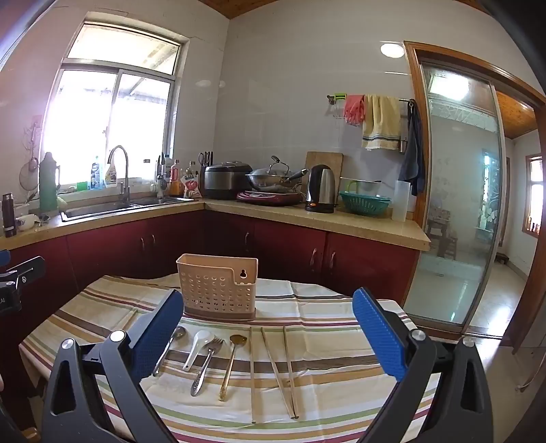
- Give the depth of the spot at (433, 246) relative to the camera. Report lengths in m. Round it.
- 1.07 meters
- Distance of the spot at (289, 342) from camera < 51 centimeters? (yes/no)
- Yes
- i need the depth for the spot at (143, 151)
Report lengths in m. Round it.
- 1.33 meters
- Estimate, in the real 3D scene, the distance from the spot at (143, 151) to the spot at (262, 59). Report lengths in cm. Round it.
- 127 centimeters
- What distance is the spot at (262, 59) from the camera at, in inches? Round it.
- 53 inches
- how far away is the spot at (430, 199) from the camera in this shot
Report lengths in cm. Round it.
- 104 centimeters
